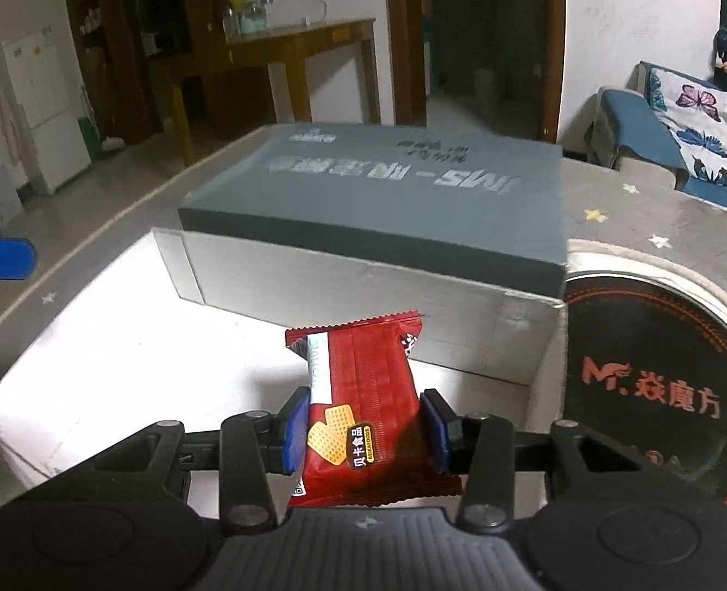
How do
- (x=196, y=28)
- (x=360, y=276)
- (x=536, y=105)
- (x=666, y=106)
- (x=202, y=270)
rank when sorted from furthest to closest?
(x=536, y=105), (x=196, y=28), (x=666, y=106), (x=202, y=270), (x=360, y=276)

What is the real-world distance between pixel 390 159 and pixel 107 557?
1.022 ft

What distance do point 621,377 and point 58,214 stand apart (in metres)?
3.070

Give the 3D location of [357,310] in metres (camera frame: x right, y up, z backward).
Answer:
(-0.003, -0.009, -0.235)

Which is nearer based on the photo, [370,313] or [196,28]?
[370,313]

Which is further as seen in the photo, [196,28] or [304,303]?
[196,28]

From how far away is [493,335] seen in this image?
20.5 centimetres

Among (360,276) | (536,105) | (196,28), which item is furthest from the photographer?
(536,105)

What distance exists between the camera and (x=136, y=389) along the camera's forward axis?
23.5 centimetres

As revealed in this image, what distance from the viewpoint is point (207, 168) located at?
0.519 meters

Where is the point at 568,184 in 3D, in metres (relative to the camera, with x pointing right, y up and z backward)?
(0.231, 0.126, -0.402)

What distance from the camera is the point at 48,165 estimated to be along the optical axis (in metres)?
2.405

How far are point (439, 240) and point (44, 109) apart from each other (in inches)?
140.22

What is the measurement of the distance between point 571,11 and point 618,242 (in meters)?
1.697

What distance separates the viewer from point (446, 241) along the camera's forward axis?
216 millimetres

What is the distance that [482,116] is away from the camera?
2.586 m

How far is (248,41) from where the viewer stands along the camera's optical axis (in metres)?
1.275

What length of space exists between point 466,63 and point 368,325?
136.70 inches

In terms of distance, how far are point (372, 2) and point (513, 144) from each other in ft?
6.207

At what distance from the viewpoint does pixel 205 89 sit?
2404 millimetres

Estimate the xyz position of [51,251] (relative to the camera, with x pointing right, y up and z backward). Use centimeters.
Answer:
(-179.0, 25.5, -180.1)

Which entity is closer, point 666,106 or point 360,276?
point 360,276

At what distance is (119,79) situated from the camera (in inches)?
104.42
